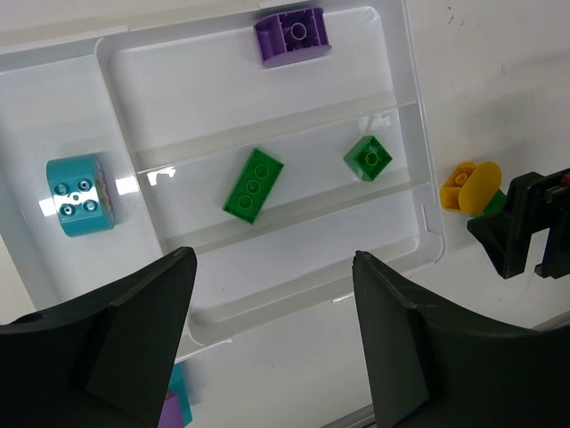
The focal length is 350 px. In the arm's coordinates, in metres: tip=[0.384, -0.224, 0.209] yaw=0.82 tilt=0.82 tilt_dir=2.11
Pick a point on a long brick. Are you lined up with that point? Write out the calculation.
Long brick: pixel (254, 185)
Spot straight below the gripper: (223, 214)
Gap right in the image ≈ 0.028 m
Gap up in the image ≈ 0.029 m
Image right, in the arm's axes = (cos(yaw), sin(yaw)) = (cos(0.82), sin(0.82)) = (0.682, 0.731)
Image up, in the arm's axes = (-sin(yaw), cos(yaw)) = (-0.731, 0.682)
Move = gap right × image right + gap up × image up = 0.028 × (0.682, 0.731) + 0.029 × (-0.731, 0.682) = (-0.002, 0.040) m
New position = tip + move = (0.384, -0.224) + (-0.002, 0.040) = (0.382, -0.184) m
Length of the move = √((-0.002)² + 0.040²) = 0.040 m
Lined up (within 0.02 m)? 0.040 ≥ 0.02, so no
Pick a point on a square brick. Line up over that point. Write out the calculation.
Square brick: pixel (367, 158)
Spot straight below the gripper: (223, 214)
Gap right in the image ≈ 0.138 m
Gap up in the image ≈ 0.055 m
Image right, in the arm's axes = (cos(yaw), sin(yaw)) = (cos(0.82), sin(0.82)) = (0.682, 0.731)
Image up, in the arm's axes = (-sin(yaw), cos(yaw)) = (-0.731, 0.682)
Move = gap right × image right + gap up × image up = 0.138 × (0.682, 0.731) + 0.055 × (-0.731, 0.682) = (0.054, 0.138) m
New position = tip + move = (0.384, -0.224) + (0.054, 0.138) = (0.438, -0.086) m
Length of the move = √(0.054² + 0.138²) = 0.148 m
Already lined up (within 0.02 m)? 0.148 ≥ 0.02, so no
